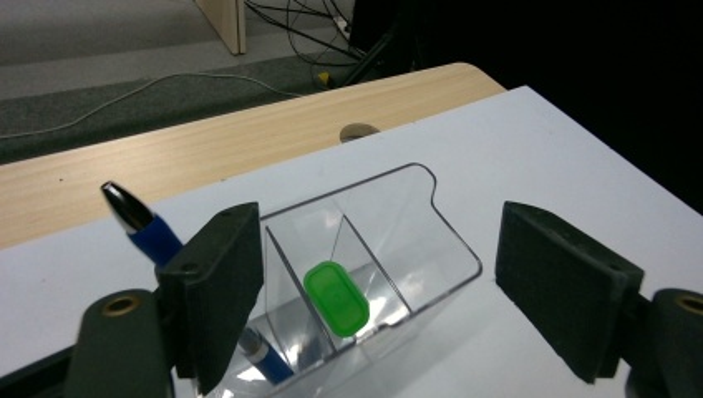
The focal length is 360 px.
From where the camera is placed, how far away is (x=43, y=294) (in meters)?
0.206

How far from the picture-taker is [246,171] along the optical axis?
319mm

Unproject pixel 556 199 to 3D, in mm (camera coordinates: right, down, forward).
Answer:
(192, 0, 336)

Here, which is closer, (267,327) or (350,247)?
(350,247)

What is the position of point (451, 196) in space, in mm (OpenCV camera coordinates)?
(88, -3, 315)

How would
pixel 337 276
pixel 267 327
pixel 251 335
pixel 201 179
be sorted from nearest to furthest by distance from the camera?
pixel 337 276
pixel 251 335
pixel 267 327
pixel 201 179

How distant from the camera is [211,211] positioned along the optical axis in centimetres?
26.1

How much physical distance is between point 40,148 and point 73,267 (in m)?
1.170

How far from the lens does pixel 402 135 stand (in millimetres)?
356

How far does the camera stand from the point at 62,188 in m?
0.274

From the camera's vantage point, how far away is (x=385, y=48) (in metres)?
1.312

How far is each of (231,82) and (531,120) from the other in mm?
1285

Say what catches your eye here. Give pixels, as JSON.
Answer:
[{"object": "clear organizer", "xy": [448, 241]}]

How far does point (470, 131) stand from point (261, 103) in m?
1.155

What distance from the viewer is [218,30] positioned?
1.609m

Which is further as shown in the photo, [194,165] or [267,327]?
[194,165]

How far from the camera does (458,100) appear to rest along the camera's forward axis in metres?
0.452

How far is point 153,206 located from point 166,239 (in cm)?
15.9
